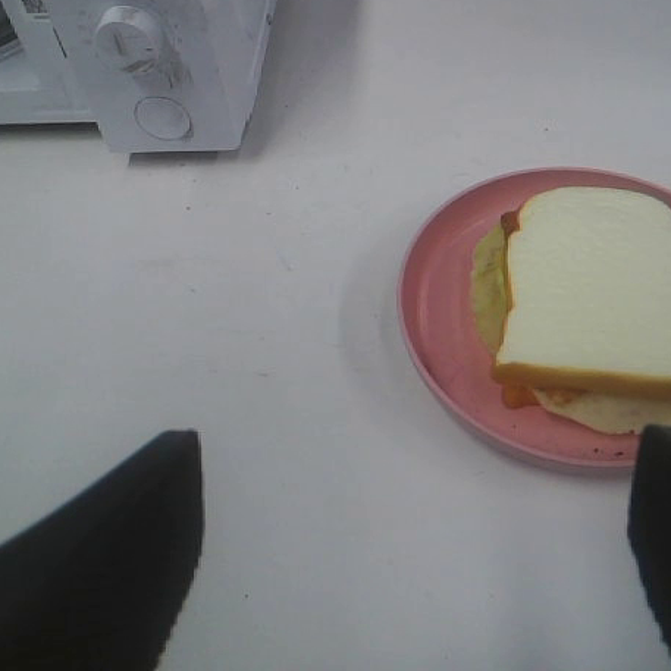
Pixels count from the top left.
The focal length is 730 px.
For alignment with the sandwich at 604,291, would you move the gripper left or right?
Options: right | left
right
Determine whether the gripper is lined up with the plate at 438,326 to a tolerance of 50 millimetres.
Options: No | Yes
No
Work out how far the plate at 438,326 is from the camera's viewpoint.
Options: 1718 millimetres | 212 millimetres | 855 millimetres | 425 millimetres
425 millimetres
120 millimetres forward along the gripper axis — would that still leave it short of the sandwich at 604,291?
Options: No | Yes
Yes
